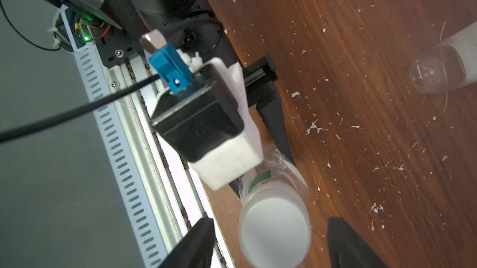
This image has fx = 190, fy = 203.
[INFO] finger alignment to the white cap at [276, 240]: Right by 0.6 centimeters; down by 1.0 centimeters
